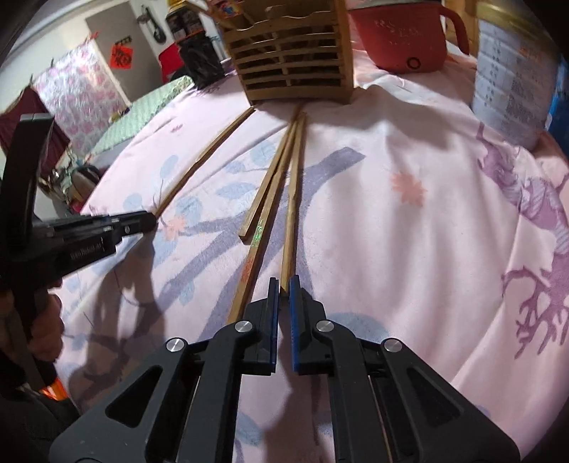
| the spot at pixel [180, 259]/the spot at pixel [255, 118] closer to camera | the spot at pixel [180, 259] |
| depth to the spot at pixel [359, 272] | 12.3 centimetres |
| depth offset the spot at pixel [162, 68] relative to the spot at pixel [194, 279] | 174.6 centimetres |
| depth order the spot at pixel [107, 223] vs the spot at pixel [171, 69] - farther | the spot at pixel [171, 69] |
